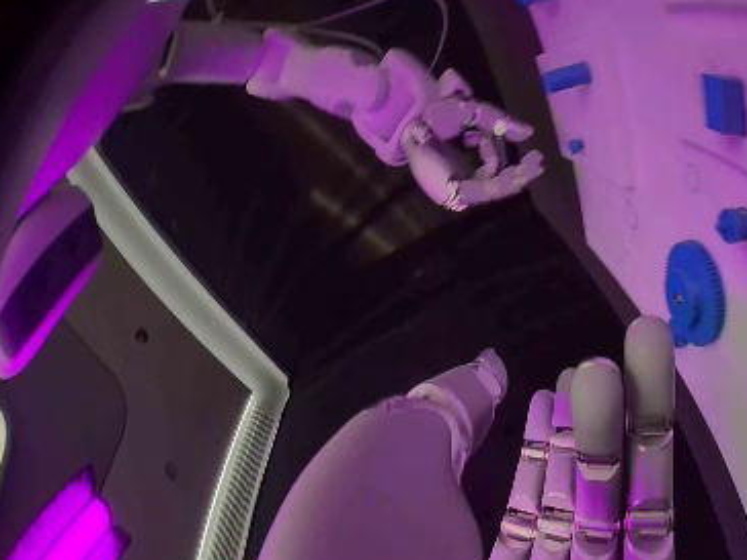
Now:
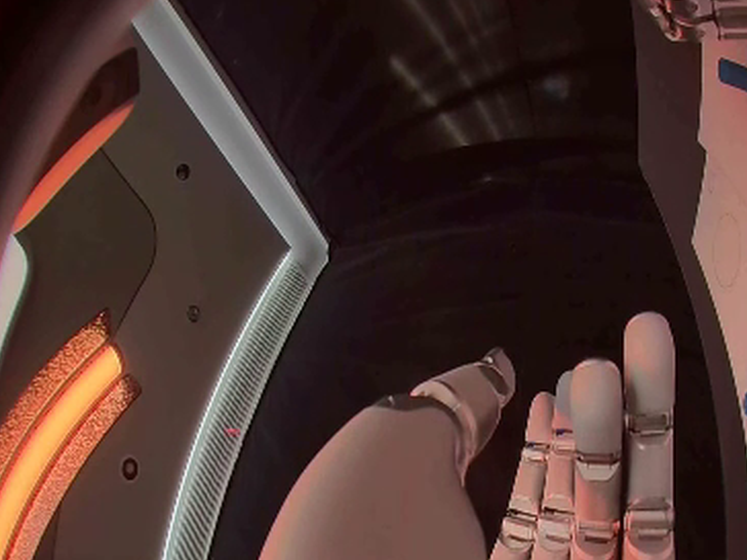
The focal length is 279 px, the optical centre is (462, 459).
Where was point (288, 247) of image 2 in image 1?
[250, 391]
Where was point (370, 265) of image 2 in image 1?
[328, 387]
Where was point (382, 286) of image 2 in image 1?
[343, 402]
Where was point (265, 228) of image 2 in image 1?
[226, 378]
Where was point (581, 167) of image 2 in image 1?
[496, 230]
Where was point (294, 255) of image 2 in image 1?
[257, 397]
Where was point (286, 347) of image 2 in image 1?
[264, 486]
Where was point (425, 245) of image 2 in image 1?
[375, 352]
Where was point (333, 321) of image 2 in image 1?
[304, 448]
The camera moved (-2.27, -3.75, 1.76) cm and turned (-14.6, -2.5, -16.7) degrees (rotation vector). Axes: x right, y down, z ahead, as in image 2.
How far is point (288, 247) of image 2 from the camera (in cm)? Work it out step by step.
Same point in image 1: (250, 391)
Lens distortion: too large to triangulate
Estimated depth ≈ 129.8 cm
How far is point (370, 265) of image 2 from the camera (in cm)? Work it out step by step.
Same point in image 1: (328, 387)
Lens distortion: too large to triangulate
Estimated depth ≈ 117.2 cm
